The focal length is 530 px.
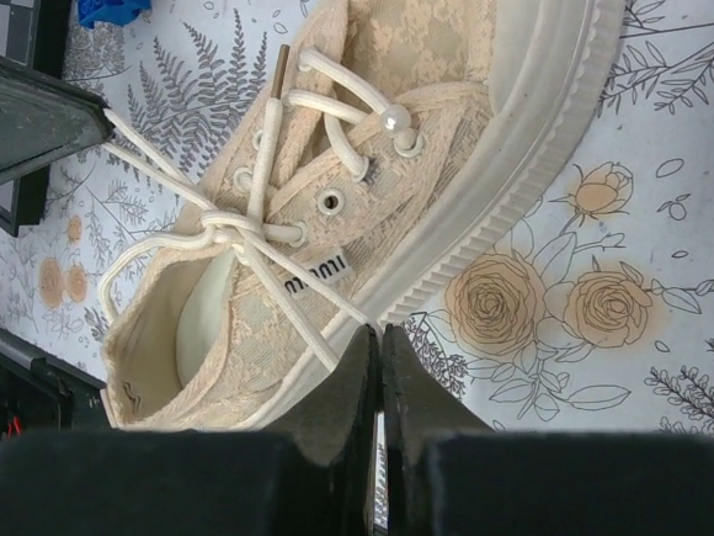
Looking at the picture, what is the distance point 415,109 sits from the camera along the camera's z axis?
0.158 metres

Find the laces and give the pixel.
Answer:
[275, 290]

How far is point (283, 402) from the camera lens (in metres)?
0.185

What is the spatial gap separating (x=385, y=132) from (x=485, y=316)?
0.082 m

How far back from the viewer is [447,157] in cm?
15.6

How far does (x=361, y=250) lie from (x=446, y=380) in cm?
7.4

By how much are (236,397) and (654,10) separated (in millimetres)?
189

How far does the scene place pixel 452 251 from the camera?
17.2 centimetres

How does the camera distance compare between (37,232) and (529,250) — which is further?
(37,232)

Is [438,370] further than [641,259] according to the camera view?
Yes

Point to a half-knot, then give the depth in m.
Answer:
(228, 228), 0.177 m

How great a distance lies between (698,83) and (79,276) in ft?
1.272

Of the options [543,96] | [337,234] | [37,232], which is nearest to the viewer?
[543,96]

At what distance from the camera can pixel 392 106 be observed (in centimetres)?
15.8

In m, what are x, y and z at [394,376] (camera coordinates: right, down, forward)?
(0.007, 0.021, 0.103)

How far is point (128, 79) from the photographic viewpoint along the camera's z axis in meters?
0.344

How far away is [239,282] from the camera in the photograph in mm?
186

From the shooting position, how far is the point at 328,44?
0.178 meters

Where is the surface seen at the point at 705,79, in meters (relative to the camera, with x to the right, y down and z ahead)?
(0.106, -0.057, 0.155)
